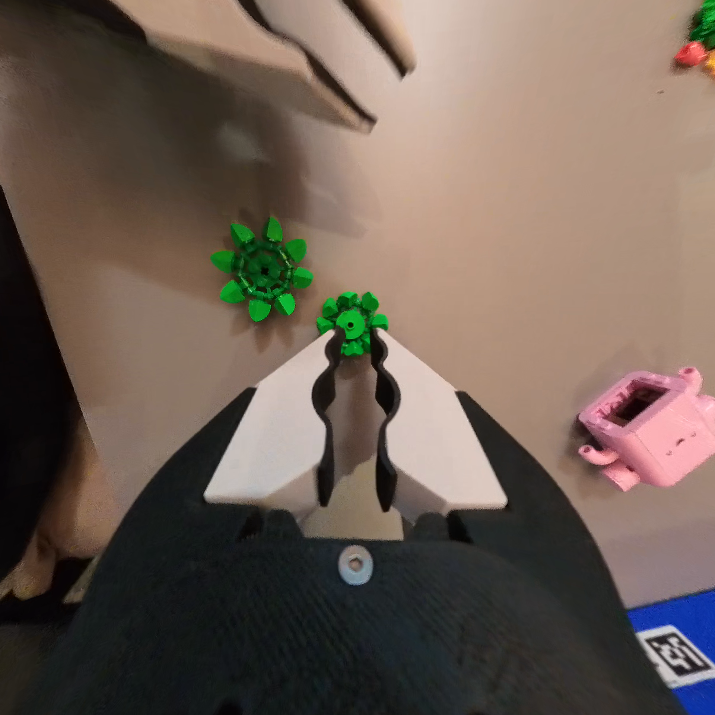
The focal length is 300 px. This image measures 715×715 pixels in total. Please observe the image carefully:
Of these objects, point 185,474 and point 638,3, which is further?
point 638,3

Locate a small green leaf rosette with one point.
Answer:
[350,323]

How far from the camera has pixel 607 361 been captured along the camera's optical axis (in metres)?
0.19

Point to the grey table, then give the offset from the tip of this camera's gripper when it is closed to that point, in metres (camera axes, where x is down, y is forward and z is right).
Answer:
[522,193], offset (-0.079, 0.018, 0.094)

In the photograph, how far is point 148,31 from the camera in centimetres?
7.9

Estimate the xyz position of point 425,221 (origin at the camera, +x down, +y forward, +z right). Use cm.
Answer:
(-7.8, 17.1, 3.9)

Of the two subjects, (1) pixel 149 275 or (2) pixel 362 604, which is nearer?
(2) pixel 362 604

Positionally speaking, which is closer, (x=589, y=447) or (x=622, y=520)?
(x=589, y=447)

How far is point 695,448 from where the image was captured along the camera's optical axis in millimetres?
164

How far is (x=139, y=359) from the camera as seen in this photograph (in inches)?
6.98

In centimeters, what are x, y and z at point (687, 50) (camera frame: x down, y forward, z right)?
(-16.0, 15.6, 17.2)

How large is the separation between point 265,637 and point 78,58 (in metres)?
0.25

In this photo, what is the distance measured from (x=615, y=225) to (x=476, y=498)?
20.0cm

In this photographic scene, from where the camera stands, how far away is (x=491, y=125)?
6.45 inches

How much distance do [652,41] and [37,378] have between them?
38.6cm

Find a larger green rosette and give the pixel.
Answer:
[263,270]

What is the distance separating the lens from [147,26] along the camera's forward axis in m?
0.08

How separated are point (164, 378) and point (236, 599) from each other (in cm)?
16.7

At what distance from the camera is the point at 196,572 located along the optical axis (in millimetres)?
49

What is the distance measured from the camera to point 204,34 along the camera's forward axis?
78 millimetres
